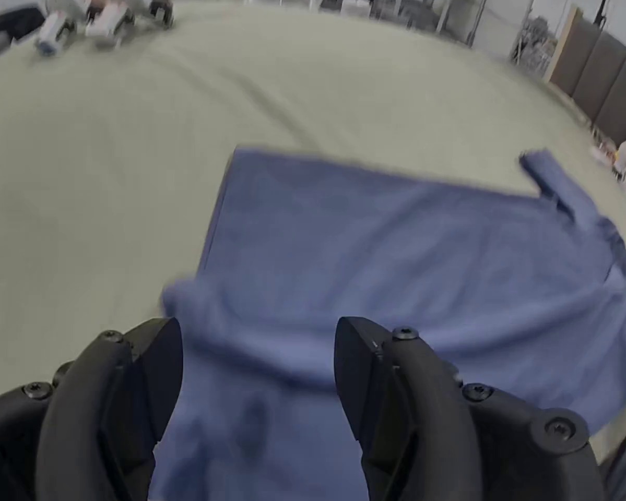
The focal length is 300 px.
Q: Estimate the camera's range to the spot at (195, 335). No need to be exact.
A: Roughly 0.18 m from the viewpoint.
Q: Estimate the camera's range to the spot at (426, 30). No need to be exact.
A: Roughly 2.84 m from the viewpoint.
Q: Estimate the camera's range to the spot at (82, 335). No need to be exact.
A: Roughly 0.16 m from the viewpoint.
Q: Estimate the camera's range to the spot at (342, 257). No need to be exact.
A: Roughly 0.25 m from the viewpoint.
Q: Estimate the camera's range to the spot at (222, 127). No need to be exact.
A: Roughly 0.31 m from the viewpoint.
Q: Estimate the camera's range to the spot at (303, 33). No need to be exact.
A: Roughly 0.55 m from the viewpoint.
